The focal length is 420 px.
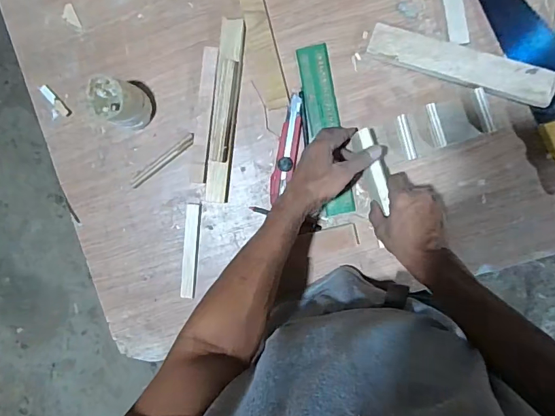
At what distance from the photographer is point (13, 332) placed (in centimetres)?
150.5

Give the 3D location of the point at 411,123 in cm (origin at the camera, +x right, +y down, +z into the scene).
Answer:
(19.3, -12.1, 63.6)

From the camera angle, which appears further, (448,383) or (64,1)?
(64,1)

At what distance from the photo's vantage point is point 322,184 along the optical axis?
21.14 inches

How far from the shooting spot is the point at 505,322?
42.8cm

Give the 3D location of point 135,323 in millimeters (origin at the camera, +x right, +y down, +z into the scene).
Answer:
(-237, 194, 683)

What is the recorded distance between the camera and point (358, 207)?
25.75 inches

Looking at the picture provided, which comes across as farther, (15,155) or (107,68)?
(15,155)

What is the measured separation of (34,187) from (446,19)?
1.37 metres

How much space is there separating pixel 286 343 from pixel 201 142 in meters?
0.37

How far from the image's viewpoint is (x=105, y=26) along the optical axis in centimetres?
67.6

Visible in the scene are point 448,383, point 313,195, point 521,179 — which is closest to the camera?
point 448,383

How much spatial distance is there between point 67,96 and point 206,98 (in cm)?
23.2

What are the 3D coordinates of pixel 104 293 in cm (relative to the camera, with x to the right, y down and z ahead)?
(-28.9, 14.4, 68.2)

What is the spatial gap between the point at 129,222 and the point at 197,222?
117 mm

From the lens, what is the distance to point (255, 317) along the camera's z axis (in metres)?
0.43

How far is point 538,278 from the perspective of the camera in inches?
53.56

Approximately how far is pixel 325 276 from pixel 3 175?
1333 mm

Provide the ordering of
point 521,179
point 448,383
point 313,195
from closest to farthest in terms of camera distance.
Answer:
1. point 448,383
2. point 313,195
3. point 521,179

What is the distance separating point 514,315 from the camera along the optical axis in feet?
1.39

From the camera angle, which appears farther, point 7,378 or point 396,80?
point 7,378

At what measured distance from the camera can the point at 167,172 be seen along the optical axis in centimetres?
67.1

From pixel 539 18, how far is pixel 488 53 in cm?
7.7
